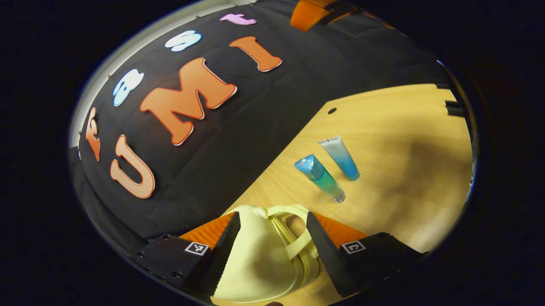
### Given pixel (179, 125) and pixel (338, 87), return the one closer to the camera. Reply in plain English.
The closer one is pixel (179, 125).

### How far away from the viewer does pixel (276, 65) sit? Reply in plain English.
It's roughly 21.4 inches from the lens.

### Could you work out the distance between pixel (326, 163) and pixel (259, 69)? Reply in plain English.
Approximately 22.8 inches.

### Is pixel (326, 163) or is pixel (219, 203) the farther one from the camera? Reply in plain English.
Pixel (219, 203) is the farther one.

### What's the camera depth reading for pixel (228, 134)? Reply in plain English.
24.6 inches or so.

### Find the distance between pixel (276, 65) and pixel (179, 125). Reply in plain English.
Best guess: 22.6 inches.

